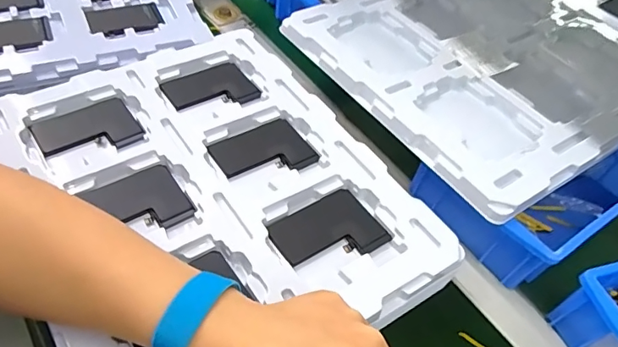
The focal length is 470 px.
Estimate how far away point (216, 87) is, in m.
0.448
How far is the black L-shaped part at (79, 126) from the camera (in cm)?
40.4
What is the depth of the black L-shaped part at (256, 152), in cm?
40.7
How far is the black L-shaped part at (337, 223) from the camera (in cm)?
35.9
